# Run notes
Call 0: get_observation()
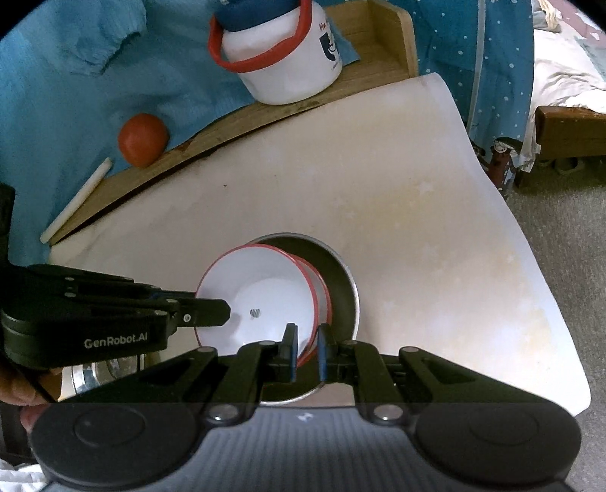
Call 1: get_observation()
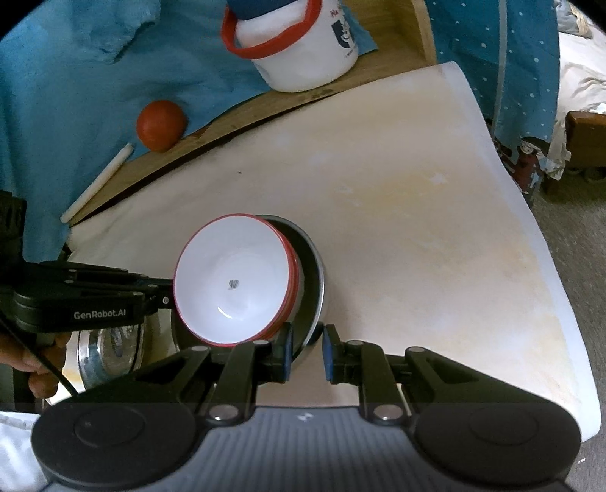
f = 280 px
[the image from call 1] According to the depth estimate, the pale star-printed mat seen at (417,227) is 21 cm from the camera.
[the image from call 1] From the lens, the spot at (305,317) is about 15 cm away.
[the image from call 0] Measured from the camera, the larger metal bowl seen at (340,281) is 18 cm away.
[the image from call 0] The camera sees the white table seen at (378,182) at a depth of 26 cm.
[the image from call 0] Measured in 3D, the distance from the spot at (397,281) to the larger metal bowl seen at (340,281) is 7 cm.
